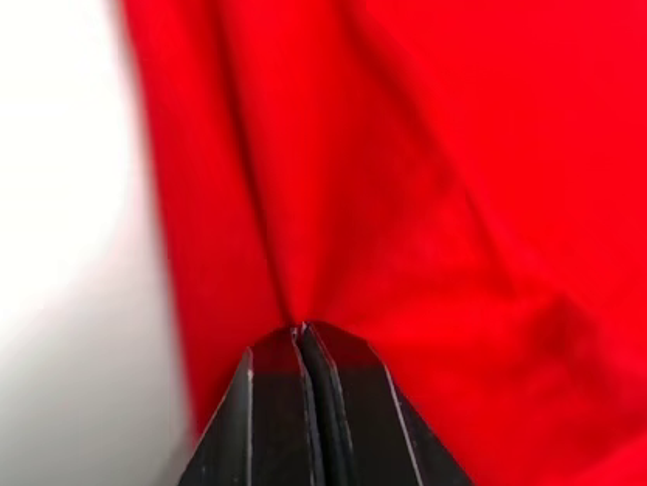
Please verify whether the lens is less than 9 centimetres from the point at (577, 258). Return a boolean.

False

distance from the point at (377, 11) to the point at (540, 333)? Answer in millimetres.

About 66 millimetres

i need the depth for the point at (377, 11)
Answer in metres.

About 0.119 metres

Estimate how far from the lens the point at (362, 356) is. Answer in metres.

About 0.081 metres

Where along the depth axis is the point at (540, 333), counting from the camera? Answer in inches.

About 4.0 inches

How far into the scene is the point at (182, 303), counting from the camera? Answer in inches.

About 3.8 inches

